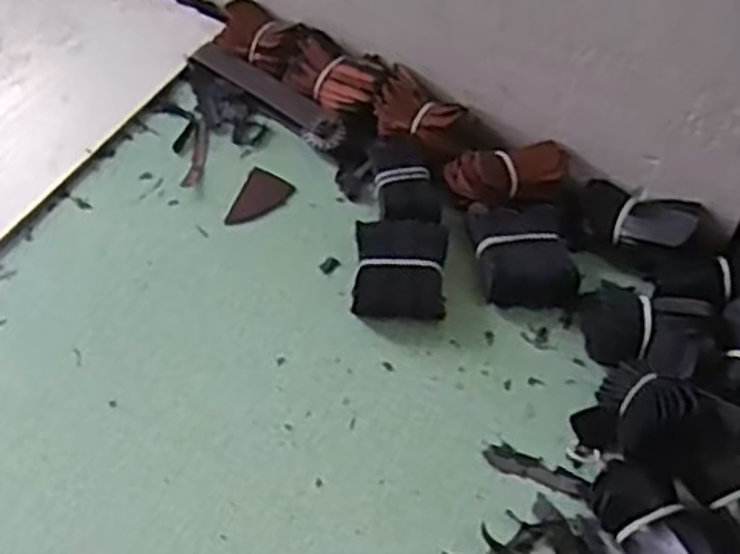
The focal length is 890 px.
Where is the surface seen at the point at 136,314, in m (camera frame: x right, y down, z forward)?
(-0.159, 0.025, 0.604)

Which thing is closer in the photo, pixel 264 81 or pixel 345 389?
pixel 345 389

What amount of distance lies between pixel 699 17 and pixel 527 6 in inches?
4.12

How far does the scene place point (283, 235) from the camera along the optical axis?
2.086 feet

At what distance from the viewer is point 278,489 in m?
0.539

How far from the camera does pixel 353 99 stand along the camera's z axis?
0.667m

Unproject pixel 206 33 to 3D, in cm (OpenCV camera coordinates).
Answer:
(-13.6, -20.2, 73.7)

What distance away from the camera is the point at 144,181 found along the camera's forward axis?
0.663 m

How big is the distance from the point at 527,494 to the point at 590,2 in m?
0.286

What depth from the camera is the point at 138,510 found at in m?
0.530

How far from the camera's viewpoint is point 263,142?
0.682m

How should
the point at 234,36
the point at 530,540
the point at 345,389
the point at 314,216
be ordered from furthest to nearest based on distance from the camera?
the point at 234,36, the point at 314,216, the point at 345,389, the point at 530,540

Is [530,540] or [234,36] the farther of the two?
[234,36]

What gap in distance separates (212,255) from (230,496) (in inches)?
6.97

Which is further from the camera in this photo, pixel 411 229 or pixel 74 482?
pixel 411 229

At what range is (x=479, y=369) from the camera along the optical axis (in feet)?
1.892

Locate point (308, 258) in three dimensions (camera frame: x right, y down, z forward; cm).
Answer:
(-4.3, -1.3, 62.4)

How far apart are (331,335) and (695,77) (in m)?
0.271

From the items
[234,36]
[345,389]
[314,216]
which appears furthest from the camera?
[234,36]

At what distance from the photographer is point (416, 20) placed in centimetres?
61.9

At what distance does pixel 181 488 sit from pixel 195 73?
34.0 centimetres

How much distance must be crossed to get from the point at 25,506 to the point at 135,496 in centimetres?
6.5

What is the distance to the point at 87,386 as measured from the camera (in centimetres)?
57.7
